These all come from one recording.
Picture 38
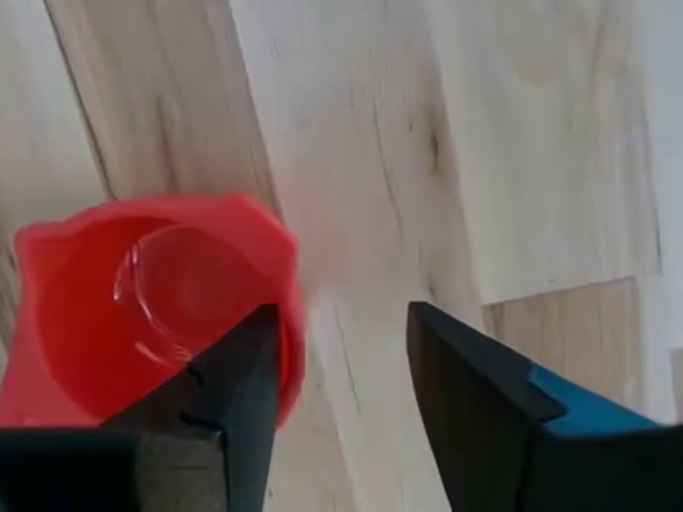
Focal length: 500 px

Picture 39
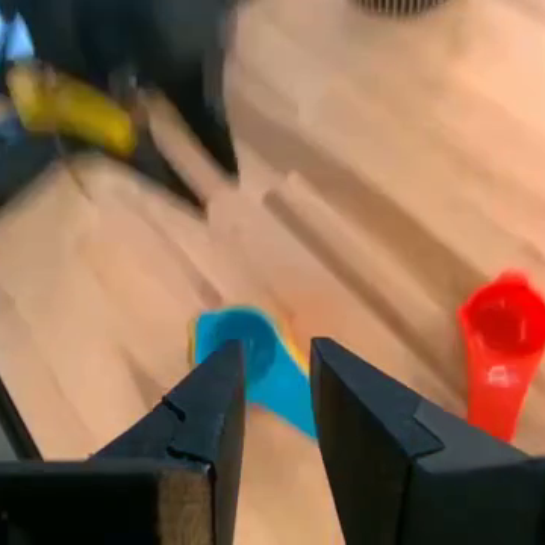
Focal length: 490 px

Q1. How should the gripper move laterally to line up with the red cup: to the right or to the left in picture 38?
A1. left

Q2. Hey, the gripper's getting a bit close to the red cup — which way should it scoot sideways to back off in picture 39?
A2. left

